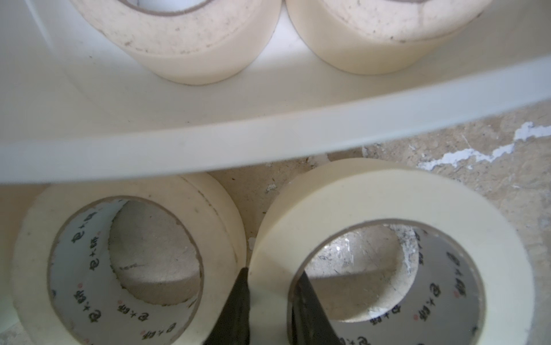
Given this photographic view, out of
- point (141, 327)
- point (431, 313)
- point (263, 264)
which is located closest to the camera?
point (263, 264)

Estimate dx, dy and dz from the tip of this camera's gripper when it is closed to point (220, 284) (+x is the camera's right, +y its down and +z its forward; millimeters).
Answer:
(-28, 6, 5)

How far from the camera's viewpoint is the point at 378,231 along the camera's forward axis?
0.137 m

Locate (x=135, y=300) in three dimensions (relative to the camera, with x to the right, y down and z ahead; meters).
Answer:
(-0.096, 0.085, 0.134)

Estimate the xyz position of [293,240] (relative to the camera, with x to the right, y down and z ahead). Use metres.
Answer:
(0.007, 0.025, 0.072)

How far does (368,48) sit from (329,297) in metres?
0.148

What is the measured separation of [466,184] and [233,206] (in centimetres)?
16.5

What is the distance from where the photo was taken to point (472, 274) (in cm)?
7.1

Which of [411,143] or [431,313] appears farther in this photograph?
[411,143]

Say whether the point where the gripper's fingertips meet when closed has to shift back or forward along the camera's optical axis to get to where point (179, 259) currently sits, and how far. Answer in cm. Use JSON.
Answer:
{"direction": "forward", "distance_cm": 4.0}

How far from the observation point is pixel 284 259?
0.073m

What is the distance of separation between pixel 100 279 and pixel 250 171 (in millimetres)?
116

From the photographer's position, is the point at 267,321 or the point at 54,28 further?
the point at 54,28

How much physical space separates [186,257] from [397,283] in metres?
0.149

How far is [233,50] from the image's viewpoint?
10.4 cm

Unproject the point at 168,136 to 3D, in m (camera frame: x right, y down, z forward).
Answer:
(-0.023, -0.007, 0.043)

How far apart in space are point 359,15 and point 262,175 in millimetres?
98

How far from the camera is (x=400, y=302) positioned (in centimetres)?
11.3

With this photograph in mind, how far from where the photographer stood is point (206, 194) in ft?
0.330

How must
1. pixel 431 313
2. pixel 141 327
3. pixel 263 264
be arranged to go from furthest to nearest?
pixel 141 327 → pixel 431 313 → pixel 263 264

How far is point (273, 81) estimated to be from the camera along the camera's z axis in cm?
12.8

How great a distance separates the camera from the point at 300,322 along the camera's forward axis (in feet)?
0.218

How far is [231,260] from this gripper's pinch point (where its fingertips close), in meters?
0.023

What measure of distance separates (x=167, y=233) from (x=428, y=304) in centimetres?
15.8

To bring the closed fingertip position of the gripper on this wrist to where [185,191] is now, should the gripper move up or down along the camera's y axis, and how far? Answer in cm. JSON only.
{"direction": "up", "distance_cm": 4.0}

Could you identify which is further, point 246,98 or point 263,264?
point 246,98

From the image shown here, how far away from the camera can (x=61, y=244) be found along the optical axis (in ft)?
0.336
